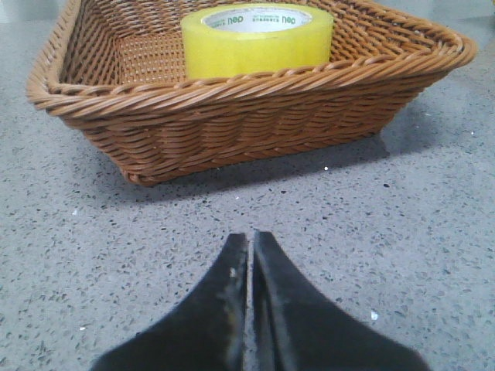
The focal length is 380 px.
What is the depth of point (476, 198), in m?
0.21
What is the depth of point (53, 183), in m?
0.23
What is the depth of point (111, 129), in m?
0.18
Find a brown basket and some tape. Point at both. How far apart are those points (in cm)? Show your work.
Brown basket: at (233, 116), depth ≈ 18.7 cm
Tape: at (257, 39), depth ≈ 23.4 cm
Gap across the image ≈ 5.5 cm
Depth gap = 23.4 - 18.7 = 4.7 cm
Distance = √(gap across the image² + depth gap²) = √(5.5² + 4.7²) = 7.2 cm
